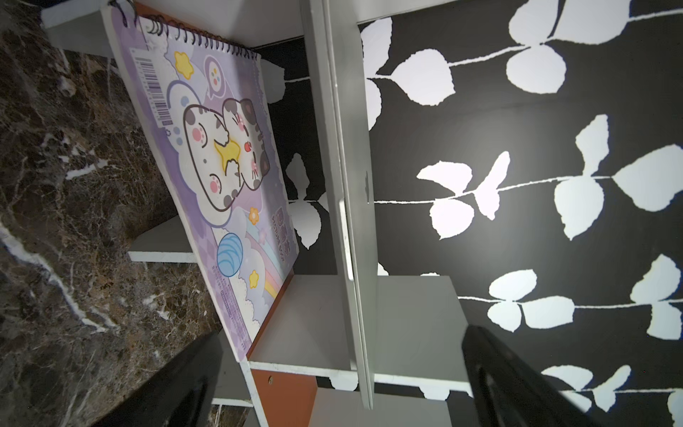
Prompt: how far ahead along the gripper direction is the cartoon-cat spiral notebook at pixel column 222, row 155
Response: 0.169 metres more.

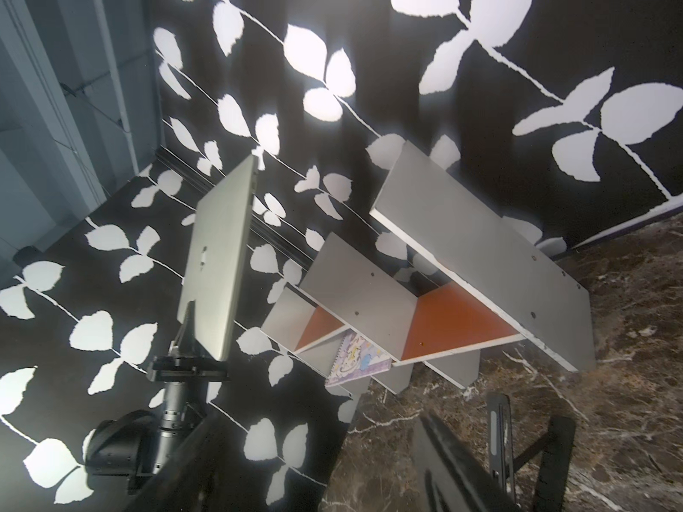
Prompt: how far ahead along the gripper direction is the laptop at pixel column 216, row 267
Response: 0.239 metres more.

